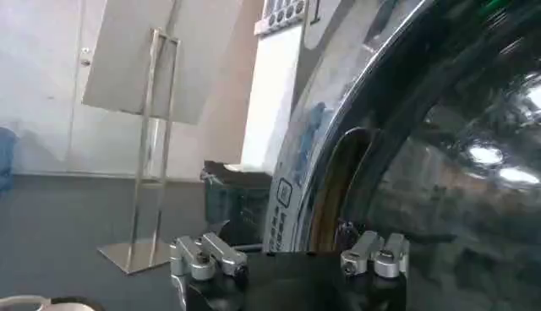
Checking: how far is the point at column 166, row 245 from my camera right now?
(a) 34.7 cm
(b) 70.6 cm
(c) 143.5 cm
c
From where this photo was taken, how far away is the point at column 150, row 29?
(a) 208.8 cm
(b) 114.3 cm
b
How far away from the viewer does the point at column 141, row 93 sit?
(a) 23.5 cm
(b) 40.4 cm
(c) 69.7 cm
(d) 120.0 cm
d
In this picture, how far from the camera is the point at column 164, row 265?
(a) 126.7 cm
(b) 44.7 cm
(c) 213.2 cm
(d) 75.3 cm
a
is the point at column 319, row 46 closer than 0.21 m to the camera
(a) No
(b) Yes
a
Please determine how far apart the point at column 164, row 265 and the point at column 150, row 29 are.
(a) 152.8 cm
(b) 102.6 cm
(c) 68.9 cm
b
